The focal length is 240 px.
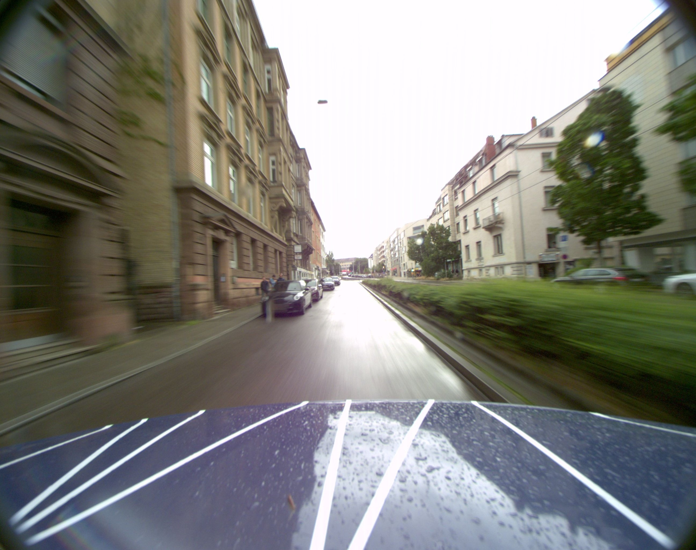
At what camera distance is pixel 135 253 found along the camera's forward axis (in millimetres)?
8830

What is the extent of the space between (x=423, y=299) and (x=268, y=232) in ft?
41.5

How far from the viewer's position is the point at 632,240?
1808cm

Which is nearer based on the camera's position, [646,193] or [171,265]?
[171,265]

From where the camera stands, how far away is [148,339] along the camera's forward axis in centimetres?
695

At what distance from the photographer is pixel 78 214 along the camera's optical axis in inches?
199

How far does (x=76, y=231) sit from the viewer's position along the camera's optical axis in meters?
5.08

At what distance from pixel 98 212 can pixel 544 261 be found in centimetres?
3418

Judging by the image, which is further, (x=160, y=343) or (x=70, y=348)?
(x=160, y=343)

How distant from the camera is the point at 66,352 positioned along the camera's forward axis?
4943 mm

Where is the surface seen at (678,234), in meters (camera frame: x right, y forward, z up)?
(20.95, 15.55, 2.74)

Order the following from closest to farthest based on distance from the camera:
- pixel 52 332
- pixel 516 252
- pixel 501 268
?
pixel 52 332, pixel 516 252, pixel 501 268

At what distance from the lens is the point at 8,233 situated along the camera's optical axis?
4316 mm

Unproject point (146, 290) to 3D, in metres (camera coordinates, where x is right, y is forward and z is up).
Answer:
(-7.23, 8.72, -0.44)

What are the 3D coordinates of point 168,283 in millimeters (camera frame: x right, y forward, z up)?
(-6547, 8830, -207)

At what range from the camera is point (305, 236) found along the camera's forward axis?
2860cm

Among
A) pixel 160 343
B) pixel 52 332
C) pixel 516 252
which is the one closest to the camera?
pixel 52 332

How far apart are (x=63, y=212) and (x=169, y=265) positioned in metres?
4.25

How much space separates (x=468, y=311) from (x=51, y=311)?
8306 millimetres

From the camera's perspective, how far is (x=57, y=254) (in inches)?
197

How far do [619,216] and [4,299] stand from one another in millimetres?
24802

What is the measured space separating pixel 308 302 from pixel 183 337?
5.37m

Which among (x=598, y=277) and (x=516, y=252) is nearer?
(x=598, y=277)
